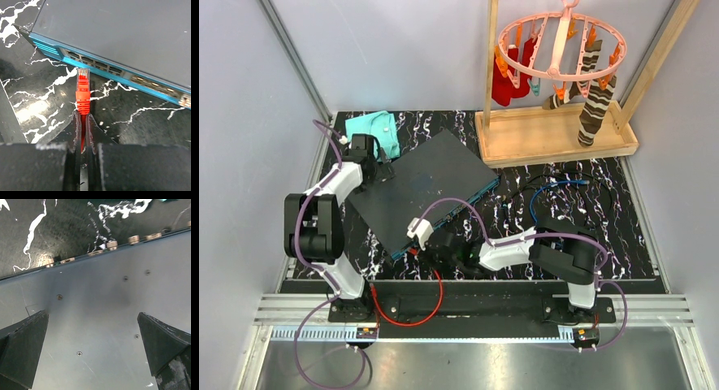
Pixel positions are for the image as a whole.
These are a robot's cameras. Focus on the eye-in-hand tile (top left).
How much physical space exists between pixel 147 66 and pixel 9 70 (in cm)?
15.1

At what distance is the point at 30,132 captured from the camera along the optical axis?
0.545 ft

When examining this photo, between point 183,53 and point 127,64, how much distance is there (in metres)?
0.045

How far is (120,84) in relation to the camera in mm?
170

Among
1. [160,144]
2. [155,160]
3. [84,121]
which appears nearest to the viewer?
[155,160]

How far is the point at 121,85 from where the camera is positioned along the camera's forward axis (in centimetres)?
17.0

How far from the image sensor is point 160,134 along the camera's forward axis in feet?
0.533

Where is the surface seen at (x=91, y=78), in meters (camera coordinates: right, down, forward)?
(-0.005, -0.019, 0.172)

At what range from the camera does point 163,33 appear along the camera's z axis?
131 millimetres

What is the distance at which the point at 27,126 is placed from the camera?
167mm

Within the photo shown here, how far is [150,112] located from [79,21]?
113mm

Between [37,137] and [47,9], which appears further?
[37,137]

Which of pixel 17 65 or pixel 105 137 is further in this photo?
pixel 17 65

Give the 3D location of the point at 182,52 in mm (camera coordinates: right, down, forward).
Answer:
(70, -34, 129)

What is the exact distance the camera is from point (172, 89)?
5.49 inches

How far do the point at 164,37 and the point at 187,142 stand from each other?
0.106 m

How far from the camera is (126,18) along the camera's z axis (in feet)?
0.438
